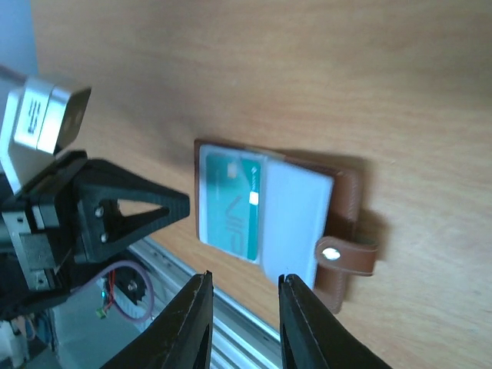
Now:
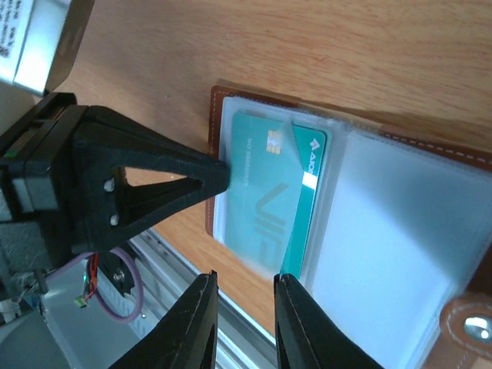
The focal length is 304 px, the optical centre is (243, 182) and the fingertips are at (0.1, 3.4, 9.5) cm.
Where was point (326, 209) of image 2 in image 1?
[263, 209]
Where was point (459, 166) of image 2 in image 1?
[318, 174]
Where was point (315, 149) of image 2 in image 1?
[254, 172]
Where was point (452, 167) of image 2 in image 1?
[315, 176]
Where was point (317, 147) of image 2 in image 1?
[255, 171]
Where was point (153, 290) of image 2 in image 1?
[160, 295]
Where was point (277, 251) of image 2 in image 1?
[241, 240]
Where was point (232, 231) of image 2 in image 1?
[212, 233]
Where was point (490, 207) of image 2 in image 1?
[330, 193]
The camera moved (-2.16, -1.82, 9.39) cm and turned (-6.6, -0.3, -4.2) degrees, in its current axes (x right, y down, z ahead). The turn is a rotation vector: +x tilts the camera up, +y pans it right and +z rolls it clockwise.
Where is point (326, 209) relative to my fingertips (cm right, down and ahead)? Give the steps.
Same point in image 1: (263, 209)
Lens distortion: small
With the camera's turn undone = (263, 209) rotated by (6.6, 0.3, 4.2) degrees = (264, 175)
Disparity in x = 264 - 326 = -62 px
Pixels from centre = 264 - 243 = 21 px
Depth = (focal length * move right - pixels from centre * move ahead) / disparity = (304 * (-2.16) - 21 * 9.39) / (-62) = (-656.64 - 197.19) / (-62) = -853.83 / (-62) = 13.8 cm
Right of the camera = (x - centre x) * depth / focal length = (326 - 243) * 13.8 / 304 = 3.8 cm
Down from the camera = (y - centre y) * depth / focal length = (209 - 182) * 13.8 / 304 = 1.2 cm
Offset = (right, down, depth) - fingertips = (3.8, 1.2, 13.8) - (0.1, 3.4, 9.5) = (3.7, -2.2, 4.3) cm
Is that point where the fingertips would close? no
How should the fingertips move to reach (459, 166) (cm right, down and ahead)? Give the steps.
Same point in image 1: (318, 174)
Lens distortion: small
With the camera's turn undone = (318, 174) rotated by (6.6, 0.3, 4.2) degrees = (322, 144)
Disparity in x = 322 - 459 = -137 px
Pixels from centre = 322 - 243 = 79 px
Depth = (focal length * move right - pixels from centre * move ahead) / disparity = (304 * (-2.16) - 79 * 9.39) / (-137) = (-656.64 - 741.81) / (-137) = -1398.45 / (-137) = 10.2 cm
Right of the camera: about 7.4 cm
Down from the camera: about -0.5 cm
Offset = (right, down, depth) - fingertips = (7.4, -0.5, 10.2) - (0.1, 3.4, 9.5) = (7.3, -3.9, 0.7) cm
Is that point where the fingertips would close? no
